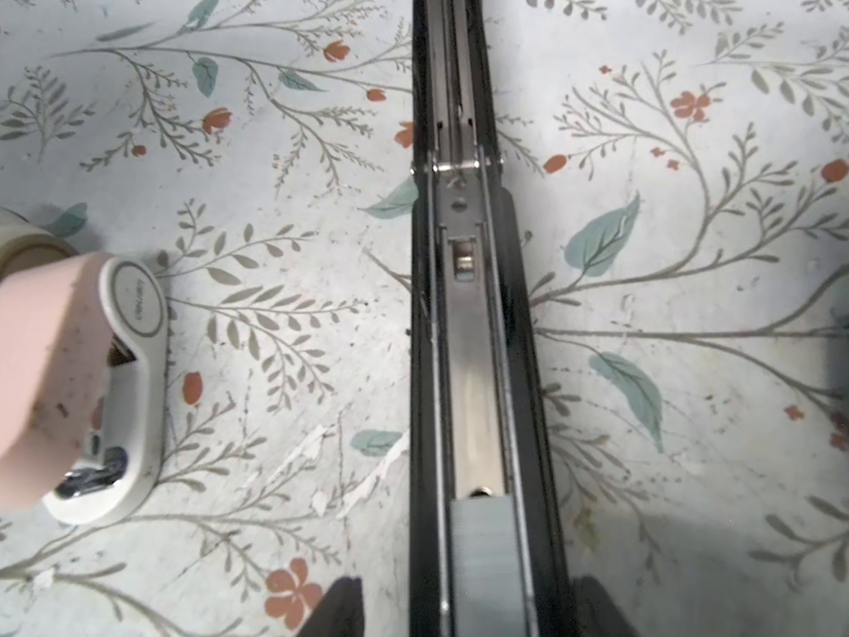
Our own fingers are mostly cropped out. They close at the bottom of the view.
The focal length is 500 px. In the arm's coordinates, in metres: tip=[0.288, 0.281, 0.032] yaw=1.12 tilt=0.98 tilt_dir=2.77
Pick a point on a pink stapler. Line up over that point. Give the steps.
Pink stapler: at (46, 427)
Spot straight below the gripper: (459, 604)
Error right in the image ≈ -0.088 m
Error up in the image ≈ 0.032 m
Image right, in the arm's axes = (cos(yaw), sin(yaw)) = (cos(1.12), sin(1.12)) = (0.436, 0.900)
Image up, in the arm's axes = (-sin(yaw), cos(yaw)) = (-0.900, 0.436)
Move = error right * image right + error up * image up = -0.088 * (0.436, 0.900) + 0.032 * (-0.900, 0.436) = (-0.067, -0.065) m
New position = tip + move = (0.288, 0.281) + (-0.067, -0.065) = (0.221, 0.216) m
Distance to move = sqrt((-0.067)^2 + (-0.065)^2) = 0.093 m
Lined up before the move (within 0.02 m)? 0.093 >= 0.02, so no
